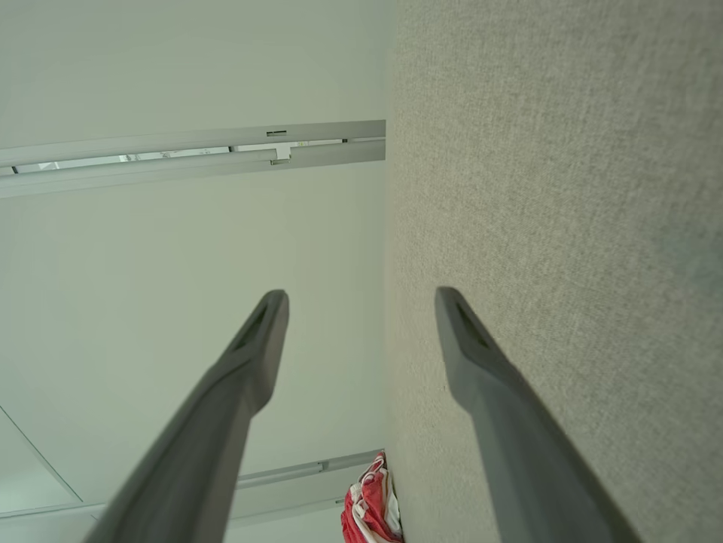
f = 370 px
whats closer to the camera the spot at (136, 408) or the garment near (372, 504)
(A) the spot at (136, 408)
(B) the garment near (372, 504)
(B) the garment near (372, 504)
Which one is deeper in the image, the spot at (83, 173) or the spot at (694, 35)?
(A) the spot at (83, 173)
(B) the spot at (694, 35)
(A) the spot at (83, 173)
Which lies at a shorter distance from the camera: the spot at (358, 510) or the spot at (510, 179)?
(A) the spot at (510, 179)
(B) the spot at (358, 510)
(A) the spot at (510, 179)
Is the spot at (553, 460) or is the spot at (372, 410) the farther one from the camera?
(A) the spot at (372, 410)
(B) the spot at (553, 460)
(A) the spot at (372, 410)
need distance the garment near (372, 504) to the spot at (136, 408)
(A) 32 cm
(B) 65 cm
(B) 65 cm
